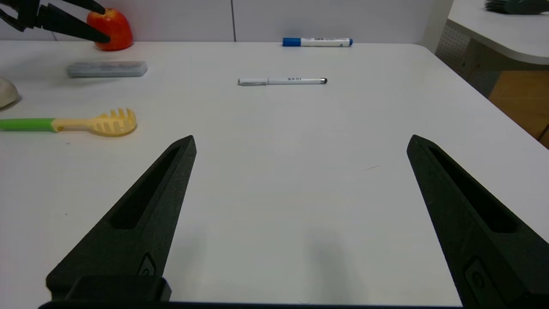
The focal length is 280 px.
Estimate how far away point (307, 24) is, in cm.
57.8
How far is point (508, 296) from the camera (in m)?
0.06
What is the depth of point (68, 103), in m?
0.39
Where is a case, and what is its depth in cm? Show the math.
Pixel: (107, 69)
Opposite edges: (66, 70), (147, 69)
Apparent size = sqrt((147 - 66)^2 + (70 - 69)^2) = 81 px
True size ≈ 12.9 cm
Depth = focal length * true size / apparent size = 280 * 12.9 / 81 = 44.6 cm
